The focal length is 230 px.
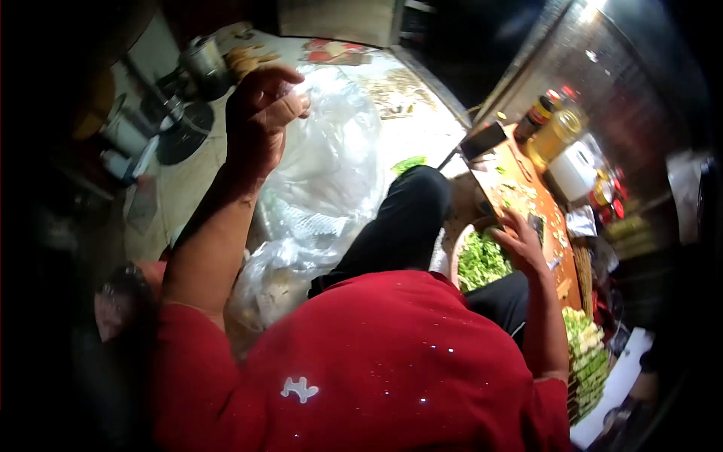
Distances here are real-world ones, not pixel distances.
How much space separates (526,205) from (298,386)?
820 mm

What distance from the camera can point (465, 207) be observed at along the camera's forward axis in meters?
0.912

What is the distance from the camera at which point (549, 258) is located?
0.605 m

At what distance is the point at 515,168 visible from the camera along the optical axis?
2.268 feet

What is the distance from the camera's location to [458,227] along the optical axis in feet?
2.973

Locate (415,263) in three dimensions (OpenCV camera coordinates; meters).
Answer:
(0.108, 0.098, 0.475)

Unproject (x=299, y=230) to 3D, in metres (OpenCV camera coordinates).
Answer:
(-0.199, 0.040, 0.691)

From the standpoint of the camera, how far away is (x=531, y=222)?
63.8 cm

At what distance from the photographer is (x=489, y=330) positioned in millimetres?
221

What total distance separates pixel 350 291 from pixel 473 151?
24.87 inches

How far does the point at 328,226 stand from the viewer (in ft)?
2.312

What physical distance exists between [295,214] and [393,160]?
471mm

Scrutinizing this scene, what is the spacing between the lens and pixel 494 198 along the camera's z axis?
671mm

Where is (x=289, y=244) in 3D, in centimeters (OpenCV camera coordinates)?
(-21.6, 7.9, 64.5)

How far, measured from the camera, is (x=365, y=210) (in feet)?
1.223
